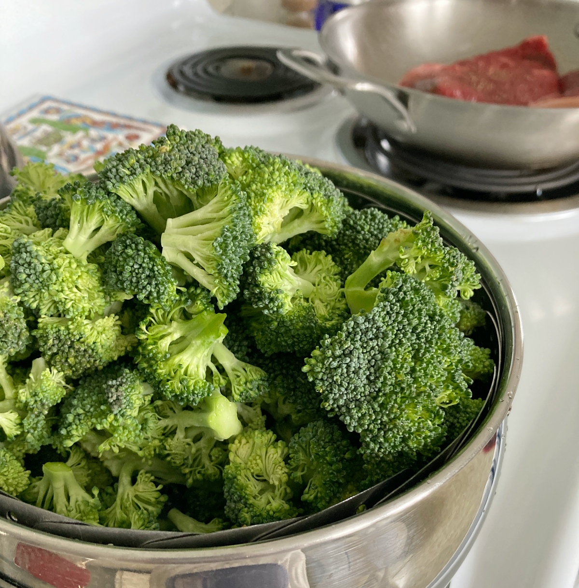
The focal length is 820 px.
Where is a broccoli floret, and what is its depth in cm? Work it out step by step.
Position in the image: (393, 374)
Edges: (376, 480), (409, 277)
Size in pixels = √((409 - 376)² + (480 - 277)²) = 206 px
Actual size ≈ 9.6 cm
Distance = focal length × actual size / size in pixels = 820 × 9.6 / 206 = 38.2 cm
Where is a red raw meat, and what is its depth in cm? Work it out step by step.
Position in the image: (494, 76)
Edges: (400, 83), (556, 70)
Size in pixels = √((556 - 400)² + (83 - 70)²) = 157 px
Actual size ≈ 12.9 cm
Distance = focal length × actual size / size in pixels = 820 × 12.9 / 157 = 67.4 cm
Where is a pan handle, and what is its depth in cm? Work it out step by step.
Position in the image: (325, 76)
Edges: (278, 50), (416, 127)
Size in pixels = √((416 - 278)² + (127 - 50)²) = 158 px
Actual size ≈ 11.4 cm
Distance = focal length × actual size / size in pixels = 820 × 11.4 / 158 = 59.2 cm
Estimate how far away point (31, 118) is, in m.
0.699
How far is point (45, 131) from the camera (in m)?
0.676
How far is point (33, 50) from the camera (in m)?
0.766
